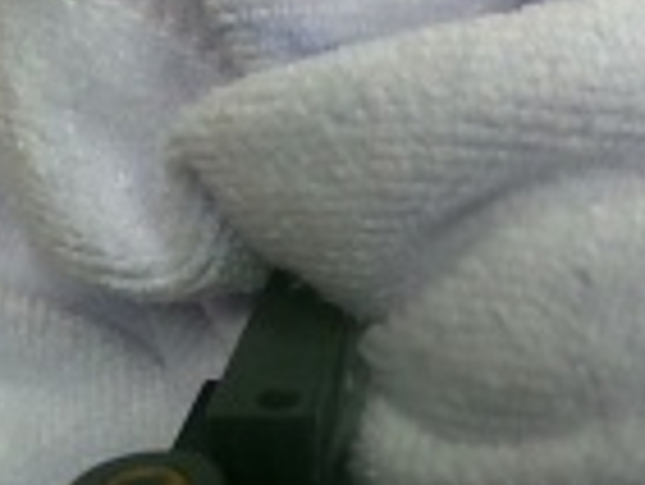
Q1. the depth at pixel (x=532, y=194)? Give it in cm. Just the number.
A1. 7.7

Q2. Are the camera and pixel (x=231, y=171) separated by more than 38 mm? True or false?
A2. true

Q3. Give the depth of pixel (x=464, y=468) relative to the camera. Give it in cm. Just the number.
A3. 7.6

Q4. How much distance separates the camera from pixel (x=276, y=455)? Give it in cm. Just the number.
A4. 7.5

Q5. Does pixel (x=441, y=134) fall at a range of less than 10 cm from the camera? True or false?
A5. true

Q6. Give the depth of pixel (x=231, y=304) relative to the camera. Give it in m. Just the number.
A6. 0.101

